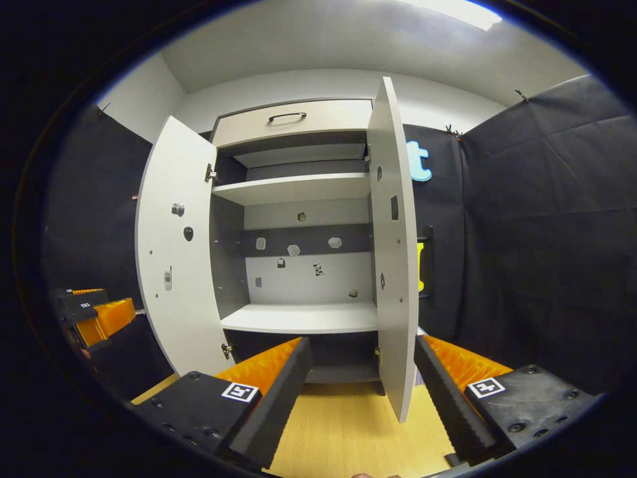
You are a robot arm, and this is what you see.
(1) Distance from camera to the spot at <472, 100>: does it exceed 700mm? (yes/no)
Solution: Yes
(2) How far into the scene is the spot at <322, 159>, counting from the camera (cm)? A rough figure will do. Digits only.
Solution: 82
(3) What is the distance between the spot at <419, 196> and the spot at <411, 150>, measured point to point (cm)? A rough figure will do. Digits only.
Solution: 33
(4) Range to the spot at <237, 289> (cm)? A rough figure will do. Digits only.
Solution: 76
